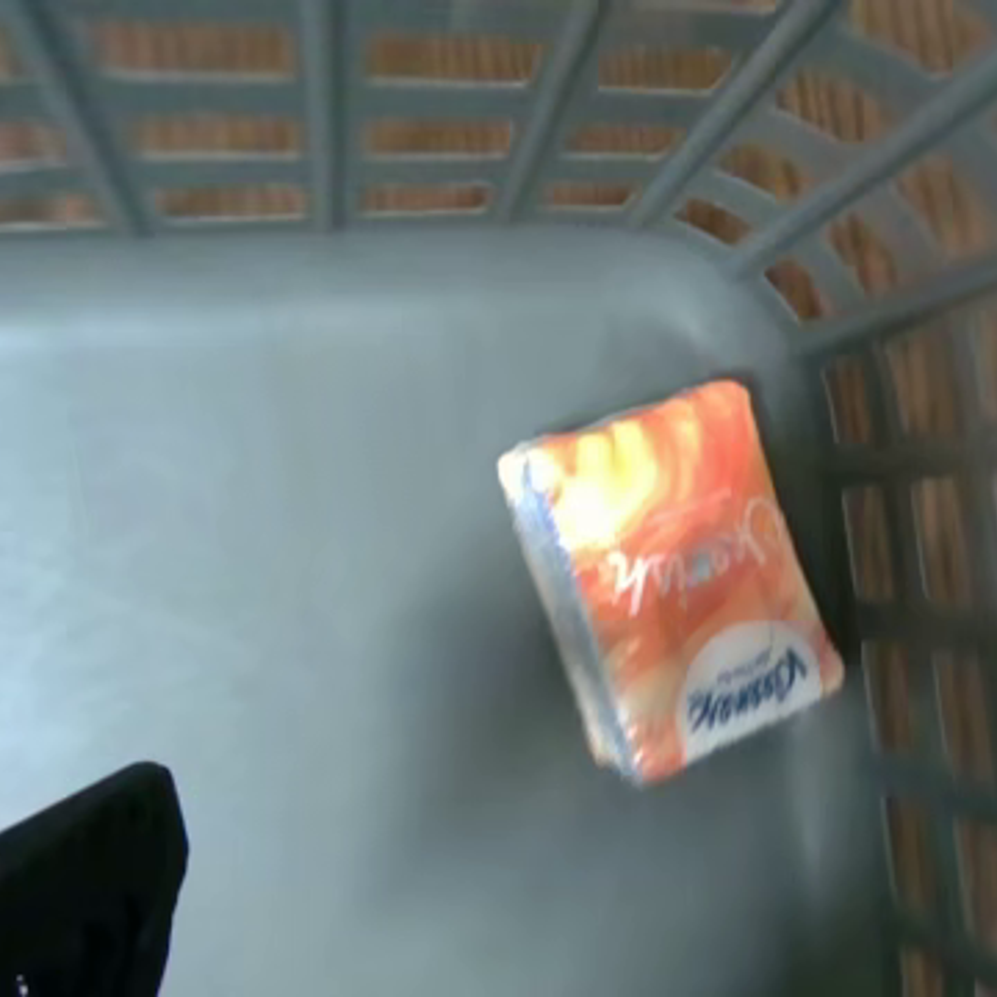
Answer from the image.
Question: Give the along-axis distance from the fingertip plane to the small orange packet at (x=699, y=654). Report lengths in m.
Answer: 0.085

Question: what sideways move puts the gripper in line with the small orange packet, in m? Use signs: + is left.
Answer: -0.021

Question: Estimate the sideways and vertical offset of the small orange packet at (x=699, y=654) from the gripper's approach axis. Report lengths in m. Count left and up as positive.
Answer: (-0.021, -0.040)

